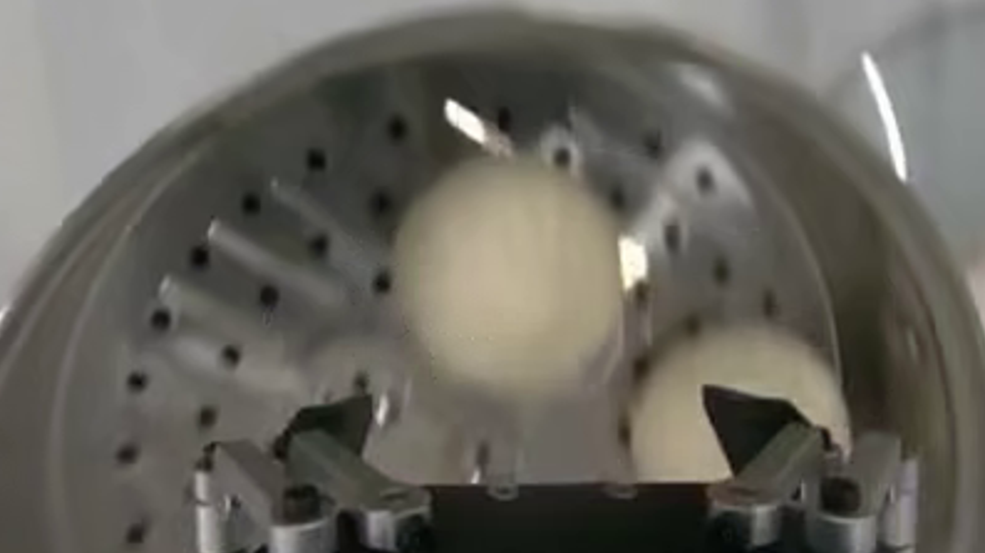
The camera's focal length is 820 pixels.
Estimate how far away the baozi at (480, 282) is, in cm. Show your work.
Physical size ≈ 6.9 cm
Edge pixels: (400, 289), (618, 270)
Size in pixels = √((618 - 400)² + (289 - 270)²) = 219 px
Depth = focal length · physical size / size in pixels = 820 · 6.9 / 219 = 25.8 cm
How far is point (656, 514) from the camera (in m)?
0.16
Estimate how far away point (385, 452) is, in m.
0.28
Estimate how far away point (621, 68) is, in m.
0.28
